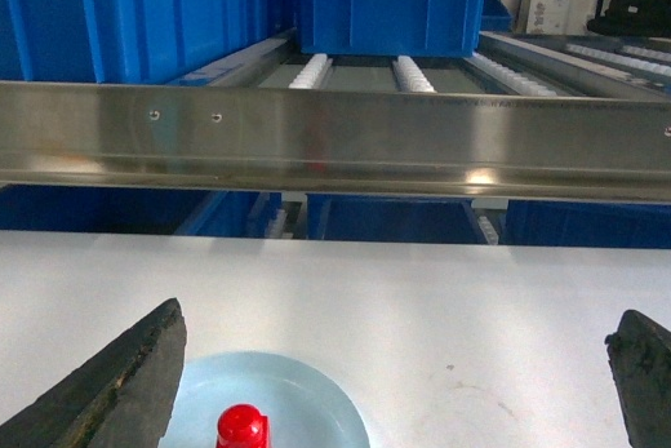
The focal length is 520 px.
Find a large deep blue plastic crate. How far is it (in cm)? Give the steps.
Location: (349, 12)
Edges: (298, 1), (481, 6)
Span in the image = √((481 − 298)² + (6 − 1)²) = 183 px
Actual span ≈ 32.6 cm
Depth = focal length × actual span ÷ span in the image = 520 × 32.6 ÷ 183 = 92.6 cm
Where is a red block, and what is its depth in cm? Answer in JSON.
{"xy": [243, 444], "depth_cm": 30.0}
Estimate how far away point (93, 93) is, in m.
0.46
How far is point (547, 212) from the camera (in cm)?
82.9
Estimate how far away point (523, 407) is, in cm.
38.9
